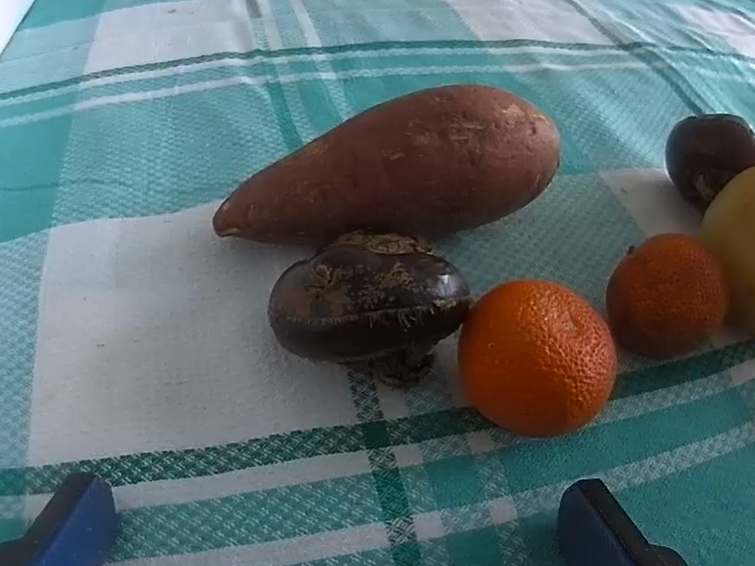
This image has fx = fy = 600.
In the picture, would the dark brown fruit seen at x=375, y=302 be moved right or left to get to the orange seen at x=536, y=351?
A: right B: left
A
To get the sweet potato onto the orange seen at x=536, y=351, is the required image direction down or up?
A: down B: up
A
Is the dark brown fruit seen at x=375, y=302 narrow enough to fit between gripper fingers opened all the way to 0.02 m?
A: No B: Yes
A
